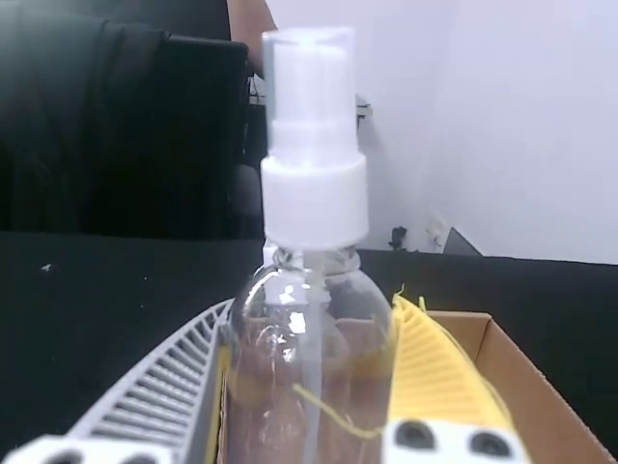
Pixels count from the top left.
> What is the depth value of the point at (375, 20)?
139.1 centimetres or so.
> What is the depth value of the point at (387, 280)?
40.5 centimetres or so.
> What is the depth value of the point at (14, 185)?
48.2 centimetres or so.
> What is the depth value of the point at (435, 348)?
10.1 centimetres or so.
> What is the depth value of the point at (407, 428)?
7.5 centimetres or so.
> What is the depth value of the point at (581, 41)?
80.5 centimetres or so.
